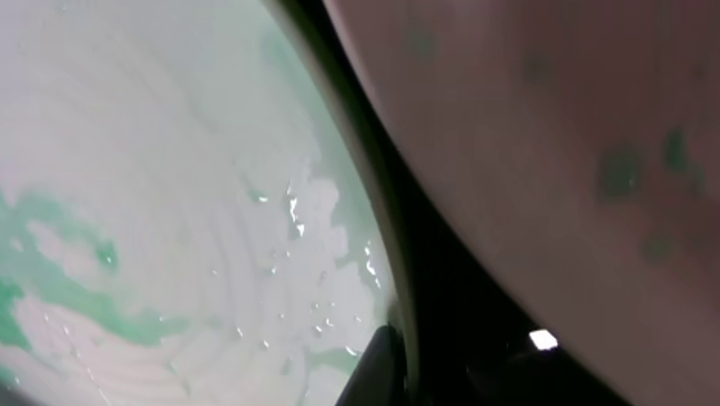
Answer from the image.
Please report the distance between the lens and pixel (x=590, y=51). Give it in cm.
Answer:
6 centimeters
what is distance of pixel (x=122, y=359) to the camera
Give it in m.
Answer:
0.13 meters
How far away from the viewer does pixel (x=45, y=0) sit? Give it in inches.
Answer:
4 inches
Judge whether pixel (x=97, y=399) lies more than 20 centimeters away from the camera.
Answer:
no
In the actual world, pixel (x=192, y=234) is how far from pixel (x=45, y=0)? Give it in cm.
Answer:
5 centimeters
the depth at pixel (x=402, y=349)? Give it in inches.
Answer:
3 inches
